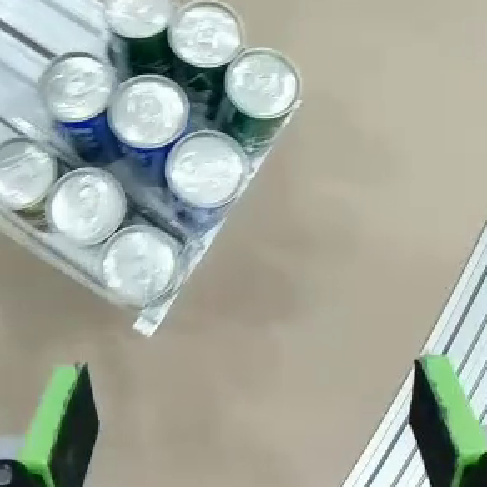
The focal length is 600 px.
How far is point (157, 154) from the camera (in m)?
0.401
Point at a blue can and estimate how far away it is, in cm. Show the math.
Location: (149, 105)
Edges: (108, 111), (178, 138)
Span in the image = sqrt((178 - 108)**2 + (138 - 111)**2) = 75 px
Real span ~ 5.1 cm
Distance from the camera = focal length * real span / span in the image = 600 * 5.1 / 75 = 40.8 cm
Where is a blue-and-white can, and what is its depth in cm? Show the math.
Location: (209, 162)
Edges: (171, 154), (234, 198)
Span in the image = sqrt((234 - 171)**2 + (198 - 154)**2) = 77 px
Real span ~ 5.0 cm
Distance from the camera = focal length * real span / span in the image = 600 * 5.0 / 77 = 39.0 cm
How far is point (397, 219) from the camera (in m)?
0.553
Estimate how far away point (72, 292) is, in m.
0.500
